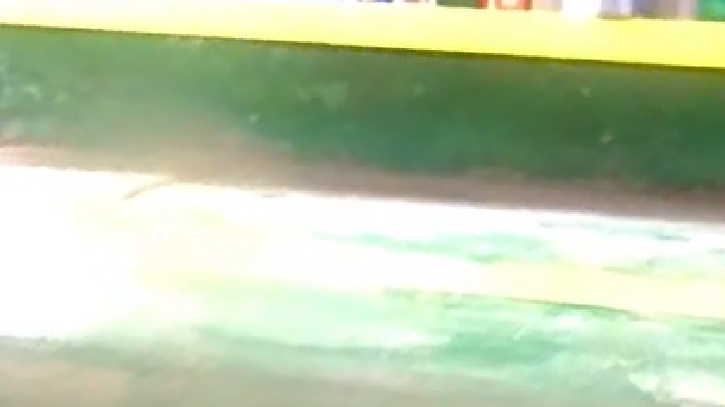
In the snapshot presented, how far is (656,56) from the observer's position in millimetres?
1519

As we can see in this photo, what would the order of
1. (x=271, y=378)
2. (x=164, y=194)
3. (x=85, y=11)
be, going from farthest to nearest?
(x=85, y=11) → (x=164, y=194) → (x=271, y=378)

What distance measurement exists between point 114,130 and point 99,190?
0.544 m

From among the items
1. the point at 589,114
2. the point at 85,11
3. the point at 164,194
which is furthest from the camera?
the point at 589,114

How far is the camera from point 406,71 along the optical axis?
77.67 inches

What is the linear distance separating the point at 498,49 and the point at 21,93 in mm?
845

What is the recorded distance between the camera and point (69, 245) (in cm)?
147.0

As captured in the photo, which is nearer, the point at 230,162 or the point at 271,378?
the point at 271,378

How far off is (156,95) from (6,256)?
59.8cm

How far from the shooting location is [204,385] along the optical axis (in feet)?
2.198

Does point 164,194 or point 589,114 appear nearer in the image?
point 164,194

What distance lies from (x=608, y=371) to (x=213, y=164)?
134.4 centimetres

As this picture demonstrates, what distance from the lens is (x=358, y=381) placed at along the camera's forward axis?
2.323 ft

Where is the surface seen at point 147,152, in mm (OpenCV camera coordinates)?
(-346, -82, 2053)

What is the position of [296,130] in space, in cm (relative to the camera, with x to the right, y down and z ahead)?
(-10.6, -11.7, 203.1)

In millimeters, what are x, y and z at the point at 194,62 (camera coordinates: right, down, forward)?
(-266, -222, 2008)

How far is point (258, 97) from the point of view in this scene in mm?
2018

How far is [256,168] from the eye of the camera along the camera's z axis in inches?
80.43

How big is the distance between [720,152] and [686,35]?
44.5cm

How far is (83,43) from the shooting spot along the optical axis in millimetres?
2009

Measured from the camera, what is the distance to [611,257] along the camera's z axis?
1262 millimetres

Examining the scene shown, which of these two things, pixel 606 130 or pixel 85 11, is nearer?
pixel 85 11

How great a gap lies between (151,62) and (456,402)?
1.432m
